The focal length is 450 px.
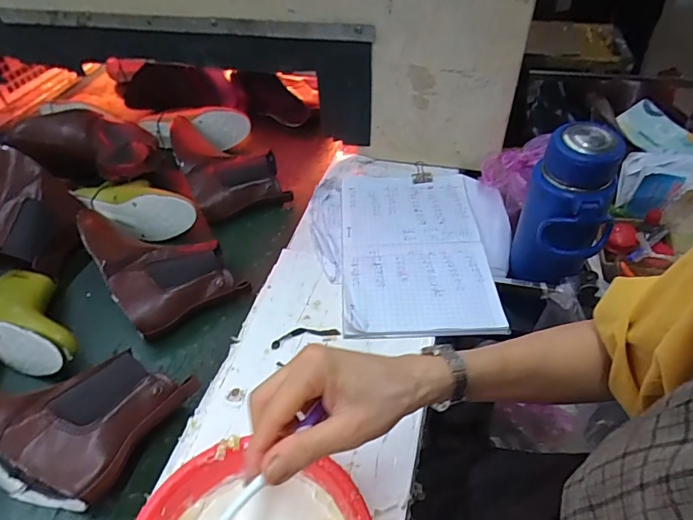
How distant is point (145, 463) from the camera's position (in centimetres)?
48.9

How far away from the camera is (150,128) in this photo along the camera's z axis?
0.919 meters

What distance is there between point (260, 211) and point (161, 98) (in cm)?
64.3

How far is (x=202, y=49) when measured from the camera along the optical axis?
2.540 feet

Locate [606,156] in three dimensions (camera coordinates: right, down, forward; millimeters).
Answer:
(293, -117, 502)

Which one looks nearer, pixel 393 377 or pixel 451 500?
pixel 393 377

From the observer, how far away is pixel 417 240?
2.176ft

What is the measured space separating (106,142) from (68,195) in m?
0.132

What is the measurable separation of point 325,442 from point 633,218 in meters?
0.656

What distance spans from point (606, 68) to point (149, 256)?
1388 mm

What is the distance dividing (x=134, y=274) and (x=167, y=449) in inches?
9.00

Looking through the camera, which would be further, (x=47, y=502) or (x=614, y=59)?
(x=614, y=59)

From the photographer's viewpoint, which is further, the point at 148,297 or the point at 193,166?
the point at 193,166

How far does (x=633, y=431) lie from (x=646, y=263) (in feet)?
1.517

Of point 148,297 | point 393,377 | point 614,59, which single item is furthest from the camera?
point 614,59

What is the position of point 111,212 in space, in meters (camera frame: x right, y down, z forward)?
(-0.382, -0.077, 0.735)

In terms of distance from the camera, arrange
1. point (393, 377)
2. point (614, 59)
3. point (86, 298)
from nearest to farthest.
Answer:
point (393, 377), point (86, 298), point (614, 59)

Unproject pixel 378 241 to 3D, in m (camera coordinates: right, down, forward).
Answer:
(0.048, -0.027, 0.658)

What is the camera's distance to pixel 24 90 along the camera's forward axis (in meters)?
1.141

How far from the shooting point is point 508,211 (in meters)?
0.710

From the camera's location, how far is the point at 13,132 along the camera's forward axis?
0.815 m

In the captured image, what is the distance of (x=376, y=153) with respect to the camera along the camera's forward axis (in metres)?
0.821

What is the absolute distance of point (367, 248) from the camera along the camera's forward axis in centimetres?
65.1
